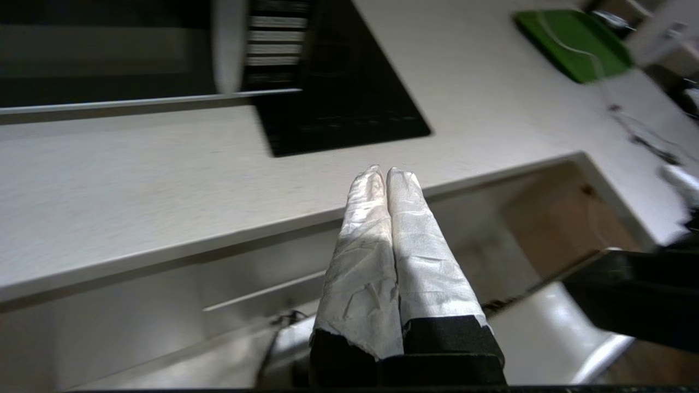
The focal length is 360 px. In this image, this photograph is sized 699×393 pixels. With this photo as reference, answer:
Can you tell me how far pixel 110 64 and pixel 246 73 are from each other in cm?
15.9

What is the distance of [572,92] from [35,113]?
1.109m

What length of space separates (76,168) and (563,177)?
956mm

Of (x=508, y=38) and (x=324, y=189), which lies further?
(x=508, y=38)

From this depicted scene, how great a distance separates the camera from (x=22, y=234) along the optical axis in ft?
1.243

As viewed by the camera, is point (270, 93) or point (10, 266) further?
point (270, 93)

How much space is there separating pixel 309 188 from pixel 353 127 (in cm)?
14.6

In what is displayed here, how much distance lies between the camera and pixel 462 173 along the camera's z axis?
639mm

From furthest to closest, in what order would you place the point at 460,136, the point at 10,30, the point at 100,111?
the point at 460,136, the point at 100,111, the point at 10,30

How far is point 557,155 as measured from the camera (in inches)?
30.55

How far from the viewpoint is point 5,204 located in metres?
0.388

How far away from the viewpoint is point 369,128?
61.0cm

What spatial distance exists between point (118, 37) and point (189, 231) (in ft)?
0.749

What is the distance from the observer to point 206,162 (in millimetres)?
490

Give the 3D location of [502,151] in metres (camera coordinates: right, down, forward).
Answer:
(0.306, -0.099, 0.715)

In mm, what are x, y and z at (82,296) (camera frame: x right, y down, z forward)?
(-331, 119, 431)

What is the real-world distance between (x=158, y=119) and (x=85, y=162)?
0.109 m

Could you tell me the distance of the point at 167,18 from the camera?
38.3 cm

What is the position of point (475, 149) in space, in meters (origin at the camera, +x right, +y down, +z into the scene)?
(0.243, -0.100, 0.689)

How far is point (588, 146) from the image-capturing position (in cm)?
83.4

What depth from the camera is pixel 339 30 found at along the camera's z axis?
0.729m

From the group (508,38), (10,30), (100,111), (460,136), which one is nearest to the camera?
(10,30)

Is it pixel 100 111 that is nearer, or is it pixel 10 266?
pixel 10 266
